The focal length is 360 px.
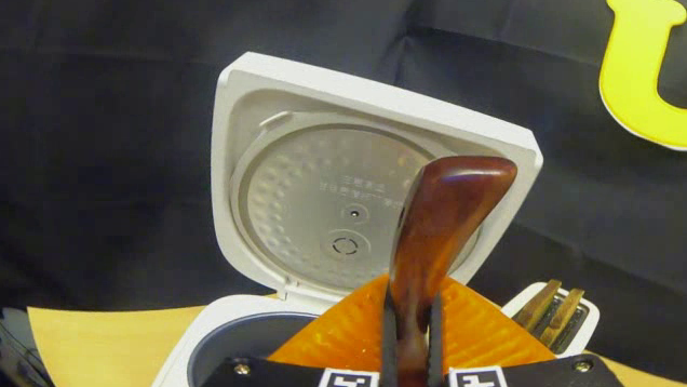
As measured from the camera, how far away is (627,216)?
49.8 cm

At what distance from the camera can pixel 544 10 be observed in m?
0.584

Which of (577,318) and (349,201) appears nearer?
(349,201)

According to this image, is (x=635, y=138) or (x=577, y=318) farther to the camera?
(x=635, y=138)

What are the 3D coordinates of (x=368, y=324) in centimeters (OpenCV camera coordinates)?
(0.7, 5.1, 11.0)

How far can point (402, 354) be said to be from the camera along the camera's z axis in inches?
3.94

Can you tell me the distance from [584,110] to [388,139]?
0.570 meters

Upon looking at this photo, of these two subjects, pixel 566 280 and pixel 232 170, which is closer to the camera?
pixel 232 170

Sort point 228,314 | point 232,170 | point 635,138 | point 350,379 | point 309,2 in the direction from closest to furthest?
point 350,379
point 232,170
point 228,314
point 635,138
point 309,2

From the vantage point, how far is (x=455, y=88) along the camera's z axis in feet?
2.571

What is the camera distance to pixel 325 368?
0.260 ft

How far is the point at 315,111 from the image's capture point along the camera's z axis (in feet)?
0.706

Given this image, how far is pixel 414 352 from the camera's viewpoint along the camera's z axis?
10.0 cm

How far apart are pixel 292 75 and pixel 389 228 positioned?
0.145m

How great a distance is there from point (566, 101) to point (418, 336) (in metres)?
0.686

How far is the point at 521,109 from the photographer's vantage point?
658 millimetres

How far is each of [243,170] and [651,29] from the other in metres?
0.743

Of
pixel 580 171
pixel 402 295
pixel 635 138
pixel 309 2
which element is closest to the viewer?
pixel 402 295

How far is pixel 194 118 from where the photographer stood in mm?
891

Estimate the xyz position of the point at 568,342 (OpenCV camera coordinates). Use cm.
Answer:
(23.7, 21.0, 30.2)

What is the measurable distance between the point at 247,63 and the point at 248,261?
191 mm

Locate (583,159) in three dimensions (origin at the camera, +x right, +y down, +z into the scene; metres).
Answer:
(0.469, -0.057, 0.562)

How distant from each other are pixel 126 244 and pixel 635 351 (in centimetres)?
132.5
